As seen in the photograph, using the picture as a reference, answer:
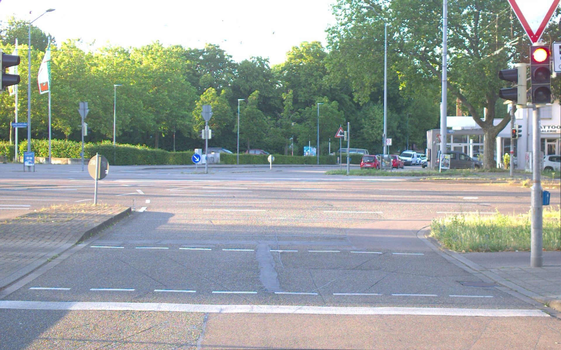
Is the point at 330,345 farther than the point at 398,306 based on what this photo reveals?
No

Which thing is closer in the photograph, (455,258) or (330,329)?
(330,329)

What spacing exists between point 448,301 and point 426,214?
13.9m

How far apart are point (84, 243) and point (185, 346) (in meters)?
8.33

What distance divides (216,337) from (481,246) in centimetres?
882

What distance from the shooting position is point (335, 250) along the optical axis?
53.6 ft

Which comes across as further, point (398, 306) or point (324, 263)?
point (324, 263)

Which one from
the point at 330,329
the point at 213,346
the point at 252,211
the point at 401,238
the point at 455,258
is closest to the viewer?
the point at 213,346

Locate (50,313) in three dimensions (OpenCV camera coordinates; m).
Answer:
(-2.22, 1.38, 9.75)

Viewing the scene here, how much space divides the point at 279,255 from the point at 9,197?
14.8 metres

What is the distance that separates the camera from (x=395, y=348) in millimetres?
8235

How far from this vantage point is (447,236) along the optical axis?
18.2m

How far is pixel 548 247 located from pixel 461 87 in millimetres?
54682

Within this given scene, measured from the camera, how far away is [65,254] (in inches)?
578

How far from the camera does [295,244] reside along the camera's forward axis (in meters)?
17.0

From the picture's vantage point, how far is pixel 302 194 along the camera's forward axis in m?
31.6

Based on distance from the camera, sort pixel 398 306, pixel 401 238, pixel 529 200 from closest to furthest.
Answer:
pixel 398 306, pixel 401 238, pixel 529 200

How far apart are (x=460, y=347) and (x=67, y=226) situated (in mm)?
11218

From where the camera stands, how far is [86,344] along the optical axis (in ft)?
27.1

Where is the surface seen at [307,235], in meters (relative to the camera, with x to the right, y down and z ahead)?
(0.55, 1.20, 18.90)

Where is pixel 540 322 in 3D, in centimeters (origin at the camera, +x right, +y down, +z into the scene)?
(255, 146, 972)

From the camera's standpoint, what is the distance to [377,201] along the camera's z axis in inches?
1145

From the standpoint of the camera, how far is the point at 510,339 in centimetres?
887
